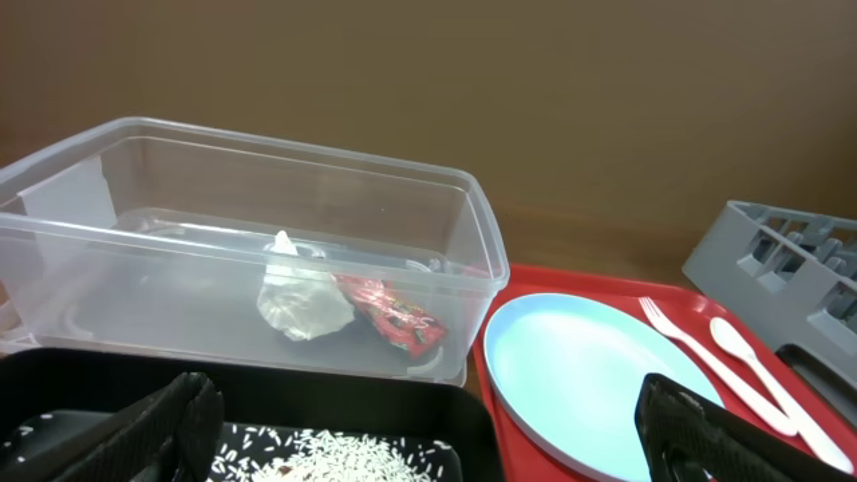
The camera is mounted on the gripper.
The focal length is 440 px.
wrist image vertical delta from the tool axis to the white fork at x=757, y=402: 19.9 cm down
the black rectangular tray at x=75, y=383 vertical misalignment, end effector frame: 10.5 cm down
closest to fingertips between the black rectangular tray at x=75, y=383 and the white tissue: the white tissue
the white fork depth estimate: 35.1 cm
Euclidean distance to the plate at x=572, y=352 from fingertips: 31.0 cm
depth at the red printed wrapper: 27.9 cm
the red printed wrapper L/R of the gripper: left
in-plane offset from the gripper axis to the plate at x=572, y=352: 12.3 cm right; 17.7 cm down
